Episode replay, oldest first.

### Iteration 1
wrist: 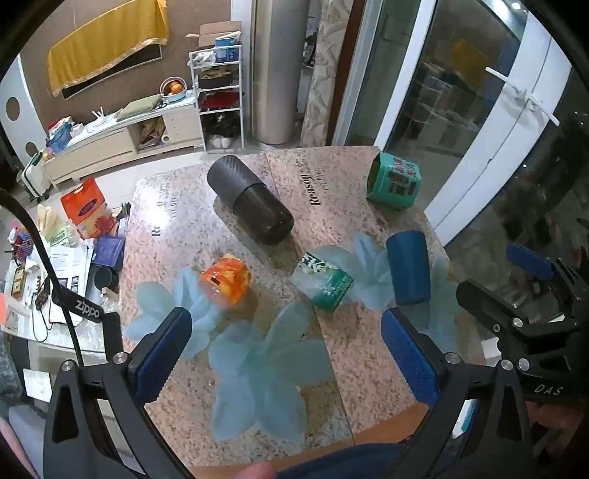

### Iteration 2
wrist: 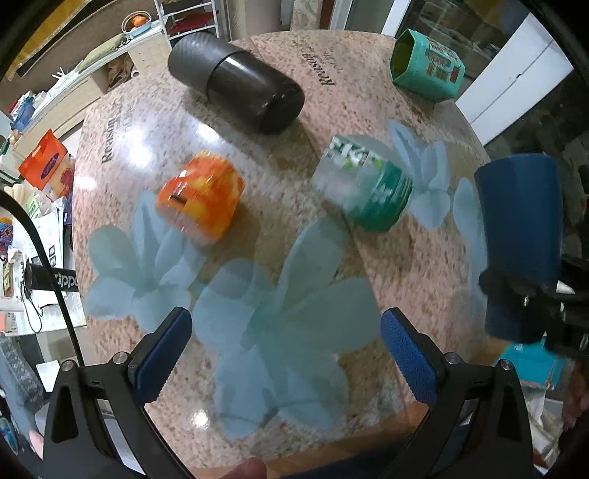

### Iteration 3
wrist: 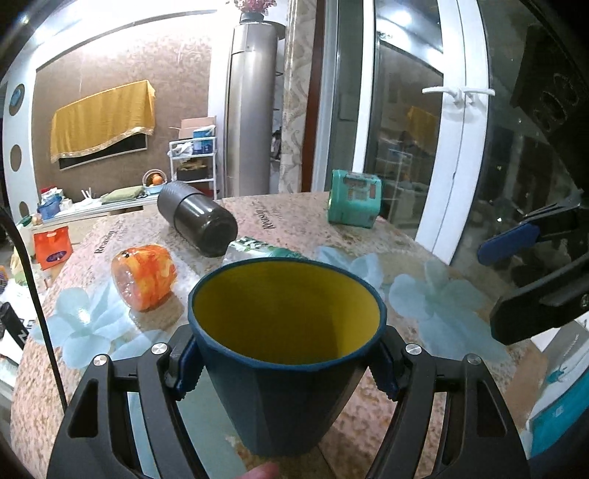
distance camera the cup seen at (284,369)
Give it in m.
0.051 meters
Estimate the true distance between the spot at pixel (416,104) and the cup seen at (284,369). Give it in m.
0.986 meters
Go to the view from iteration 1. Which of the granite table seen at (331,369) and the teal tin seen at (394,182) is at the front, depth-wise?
the granite table
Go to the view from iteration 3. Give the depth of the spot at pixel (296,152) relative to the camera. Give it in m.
1.440 meters
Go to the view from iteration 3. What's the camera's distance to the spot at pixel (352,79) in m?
1.203 meters
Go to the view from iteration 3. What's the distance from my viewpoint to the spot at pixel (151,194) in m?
1.495 meters
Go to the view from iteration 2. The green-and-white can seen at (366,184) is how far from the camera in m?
0.161 meters
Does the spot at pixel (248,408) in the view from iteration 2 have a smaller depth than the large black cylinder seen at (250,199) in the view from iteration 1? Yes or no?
yes
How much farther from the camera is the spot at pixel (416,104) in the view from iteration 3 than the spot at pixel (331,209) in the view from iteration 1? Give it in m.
0.224 meters
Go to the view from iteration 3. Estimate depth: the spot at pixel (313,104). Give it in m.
1.342 meters
